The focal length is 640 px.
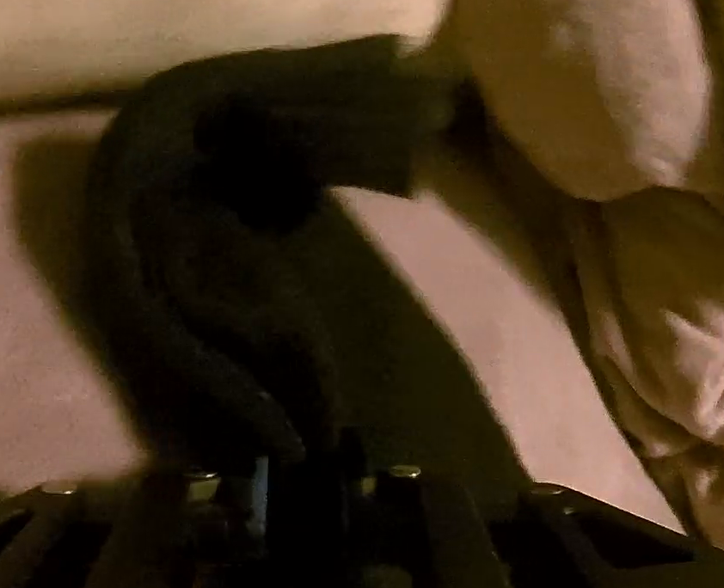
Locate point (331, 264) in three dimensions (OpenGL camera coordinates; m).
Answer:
(-0.009, 0.009, -0.188)

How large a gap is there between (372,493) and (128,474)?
53 millimetres

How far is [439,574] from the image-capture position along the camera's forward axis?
72mm

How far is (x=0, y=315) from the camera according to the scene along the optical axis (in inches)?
4.58

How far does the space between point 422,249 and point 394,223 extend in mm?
17

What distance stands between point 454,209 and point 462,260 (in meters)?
0.033

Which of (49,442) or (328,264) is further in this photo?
(328,264)

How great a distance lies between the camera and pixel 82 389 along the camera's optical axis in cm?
12.2

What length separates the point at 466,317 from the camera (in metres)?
0.262

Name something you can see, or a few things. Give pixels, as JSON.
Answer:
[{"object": "garment", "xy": [208, 254]}]

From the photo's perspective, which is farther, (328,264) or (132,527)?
(328,264)

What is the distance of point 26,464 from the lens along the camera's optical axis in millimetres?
106

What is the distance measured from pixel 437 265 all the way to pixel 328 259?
8.8cm

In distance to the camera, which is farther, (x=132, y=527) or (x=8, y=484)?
(x=8, y=484)

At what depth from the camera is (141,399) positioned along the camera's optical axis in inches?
5.15

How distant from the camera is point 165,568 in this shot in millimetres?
70

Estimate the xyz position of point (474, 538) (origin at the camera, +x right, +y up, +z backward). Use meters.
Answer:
(0.016, -0.033, -0.082)

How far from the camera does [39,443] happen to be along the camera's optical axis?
11.0 centimetres
